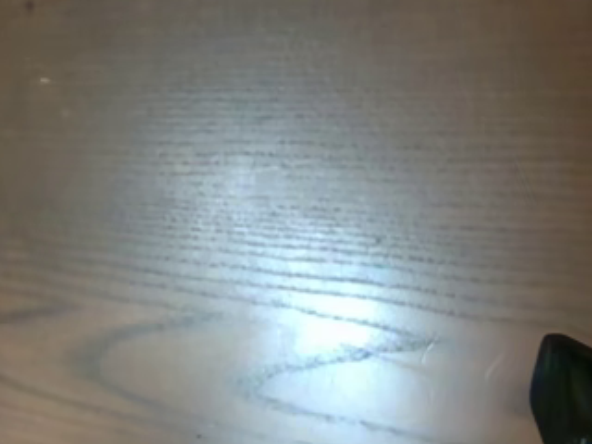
more distant of the spot at (60,378) / the spot at (365,285):
spot at (60,378)
distance camera to the spot at (287,322) (millimeters):
312
the spot at (365,311) distance to camera (millimeters):
302
the spot at (2,272) observed depth (millimeters):
325
estimated depth of the spot at (160,50) (millimeters):
257
the spot at (160,50) / the spot at (60,378) distance (millimeters):
213
